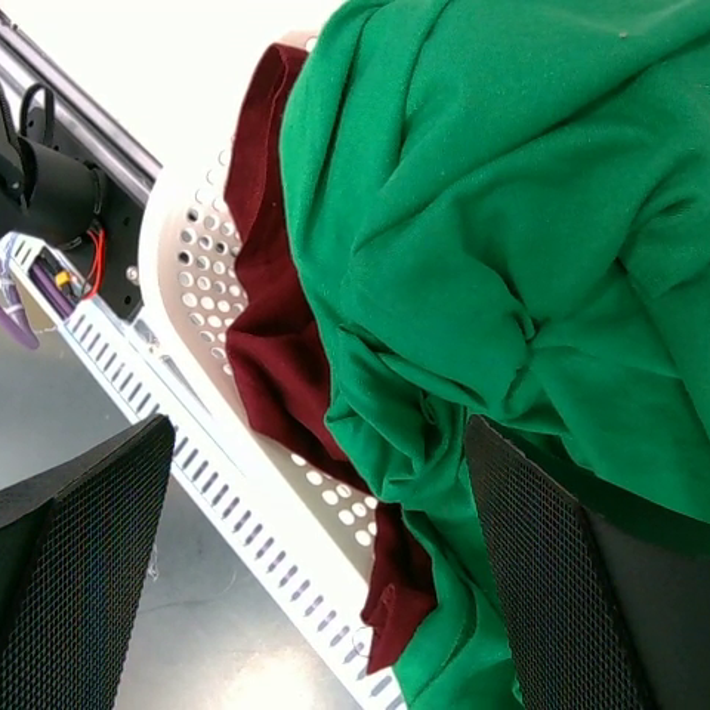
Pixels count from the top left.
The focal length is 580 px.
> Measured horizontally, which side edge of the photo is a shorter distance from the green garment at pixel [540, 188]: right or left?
Right
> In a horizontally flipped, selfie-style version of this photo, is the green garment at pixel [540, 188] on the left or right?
Left
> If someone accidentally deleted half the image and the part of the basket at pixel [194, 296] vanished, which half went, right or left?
Left
